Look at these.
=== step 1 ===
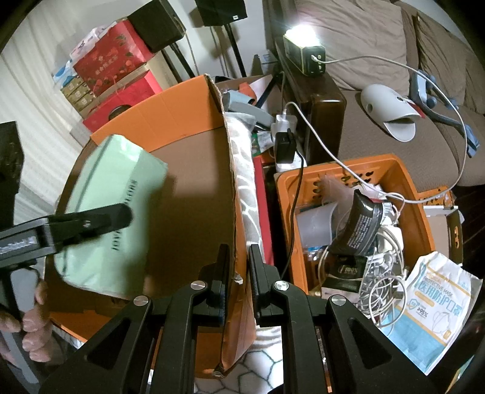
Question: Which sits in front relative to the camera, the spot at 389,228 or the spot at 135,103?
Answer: Closer: the spot at 389,228

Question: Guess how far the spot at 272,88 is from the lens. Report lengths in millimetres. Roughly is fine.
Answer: 552 mm, roughly.

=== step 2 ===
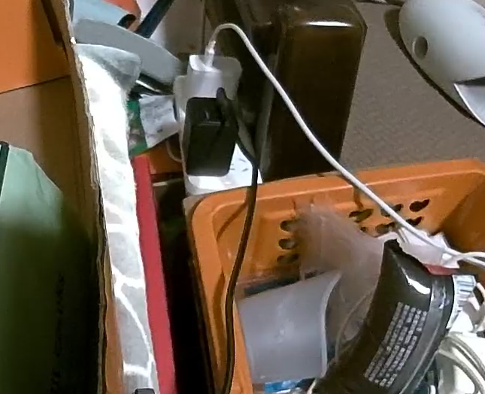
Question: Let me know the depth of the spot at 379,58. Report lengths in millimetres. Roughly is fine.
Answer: The camera is 591 mm from the spot at 379,58.

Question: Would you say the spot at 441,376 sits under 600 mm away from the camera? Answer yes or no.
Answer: Yes.

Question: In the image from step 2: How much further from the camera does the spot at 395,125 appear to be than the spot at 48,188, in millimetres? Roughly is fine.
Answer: Depth difference is 374 mm.

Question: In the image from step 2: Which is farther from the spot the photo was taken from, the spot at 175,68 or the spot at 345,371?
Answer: The spot at 175,68 is further away.

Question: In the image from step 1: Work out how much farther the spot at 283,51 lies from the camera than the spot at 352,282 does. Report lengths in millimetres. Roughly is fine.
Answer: Around 263 mm deeper.

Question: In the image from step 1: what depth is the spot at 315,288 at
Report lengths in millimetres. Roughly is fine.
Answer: The spot at 315,288 sits about 234 mm away.

